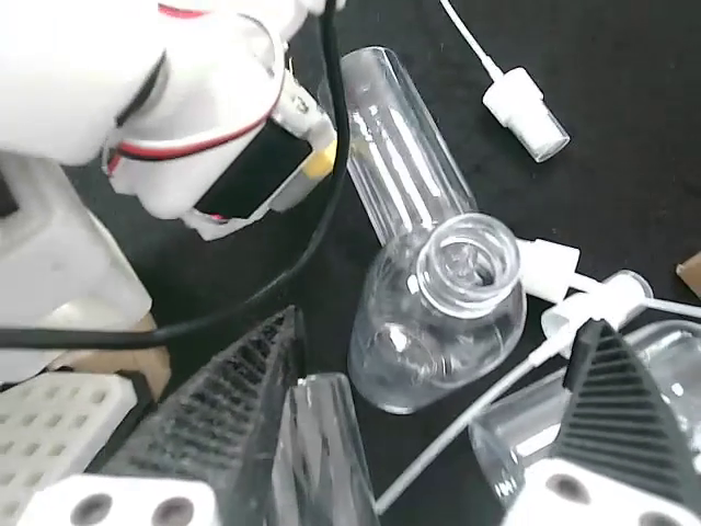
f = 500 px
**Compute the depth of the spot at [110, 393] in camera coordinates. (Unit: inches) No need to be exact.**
7 inches.

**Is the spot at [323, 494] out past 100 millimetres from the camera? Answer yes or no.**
Yes.

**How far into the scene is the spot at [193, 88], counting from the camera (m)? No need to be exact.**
0.12 metres.

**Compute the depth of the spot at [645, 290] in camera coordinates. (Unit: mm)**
221 millimetres.

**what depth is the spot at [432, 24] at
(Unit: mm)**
295 millimetres.

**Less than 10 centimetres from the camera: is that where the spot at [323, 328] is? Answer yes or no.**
No.

